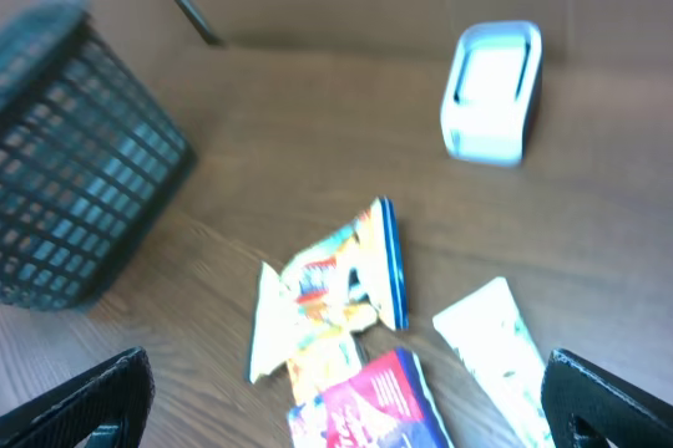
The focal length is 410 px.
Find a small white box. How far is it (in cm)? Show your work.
Pixel: (491, 95)
Edges: (448, 79), (536, 101)
Span in the image = sqrt((536 - 448)**2 + (101 - 79)**2) = 91 px
Physical span ~ 10.0 cm
Depth = focal length * physical span / span in the image = 410 * 10.0 / 91 = 45.1 cm
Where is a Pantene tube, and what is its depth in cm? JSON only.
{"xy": [480, 325], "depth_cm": 35.9}
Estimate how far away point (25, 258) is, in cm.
53.1
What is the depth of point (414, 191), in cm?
49.0
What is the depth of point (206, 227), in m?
0.62
